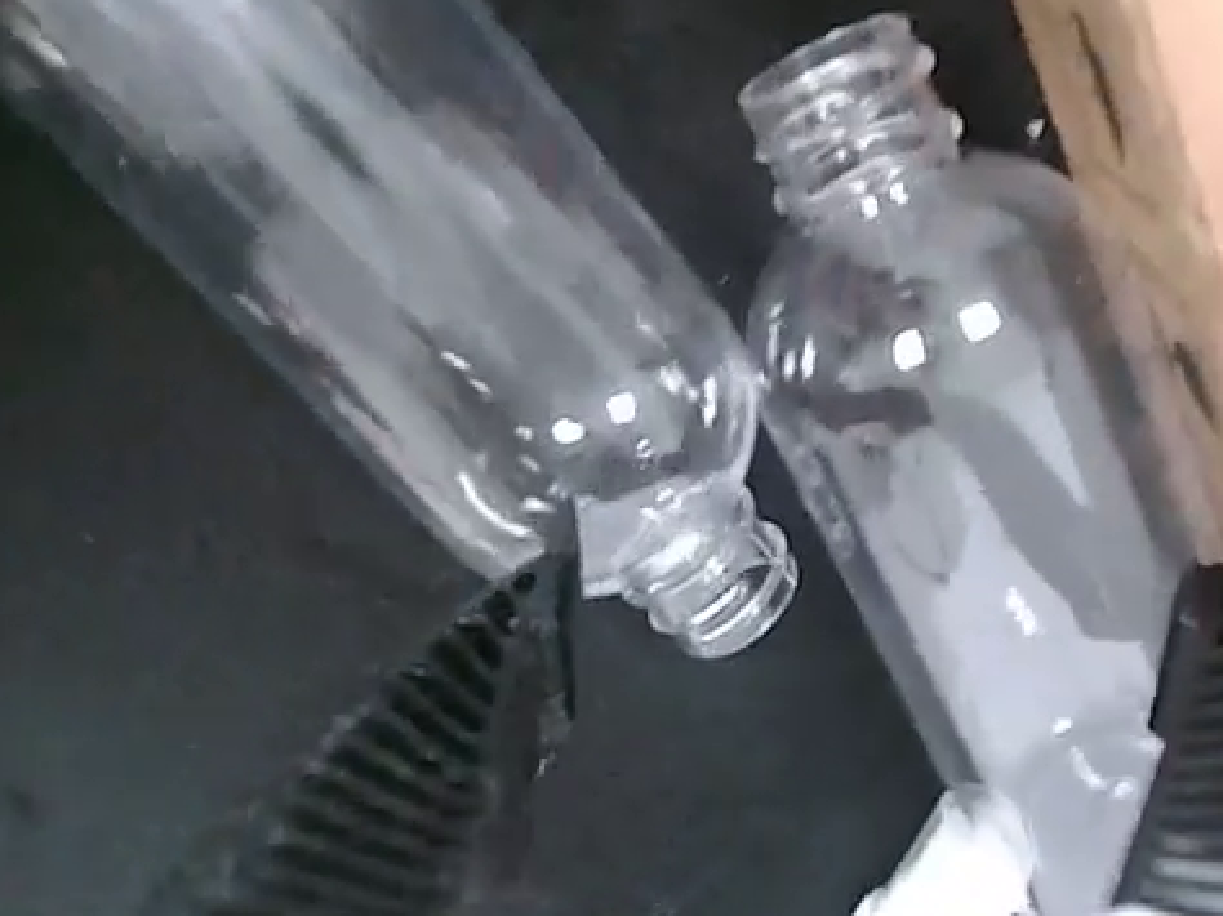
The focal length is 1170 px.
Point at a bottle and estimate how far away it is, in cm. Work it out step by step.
Pixel: (940, 416)
Edges: (815, 520), (1128, 430)
Size in the image = √((1128 − 815)² + (520 − 430)²) = 326 px
Physical size ≈ 3.5 cm
Depth = focal length × physical size / size in the image = 1170 × 3.5 / 326 = 12.6 cm
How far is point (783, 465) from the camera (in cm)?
15.9
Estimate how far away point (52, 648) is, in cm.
17.3
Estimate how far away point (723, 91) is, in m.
0.137
